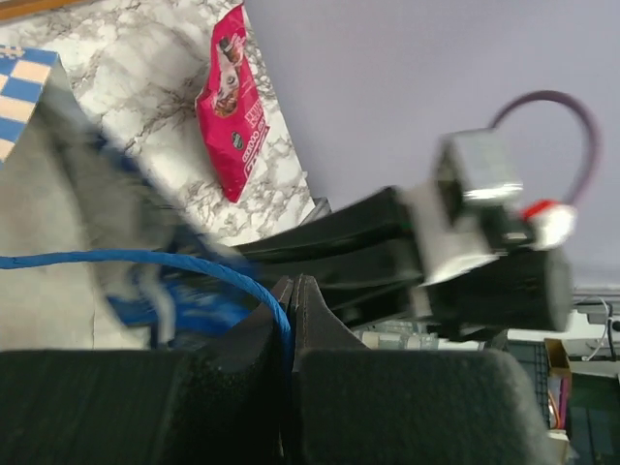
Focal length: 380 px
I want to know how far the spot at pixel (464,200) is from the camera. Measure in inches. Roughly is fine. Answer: The depth is 7 in.
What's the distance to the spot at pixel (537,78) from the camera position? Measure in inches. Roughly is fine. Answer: Approximately 25 in.
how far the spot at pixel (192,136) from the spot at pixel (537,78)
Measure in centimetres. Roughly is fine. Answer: It's about 59 cm.
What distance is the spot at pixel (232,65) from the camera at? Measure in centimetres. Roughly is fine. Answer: 57 cm, roughly.
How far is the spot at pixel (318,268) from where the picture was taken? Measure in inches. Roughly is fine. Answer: It's about 8 in away.
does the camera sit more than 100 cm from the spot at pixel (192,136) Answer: No
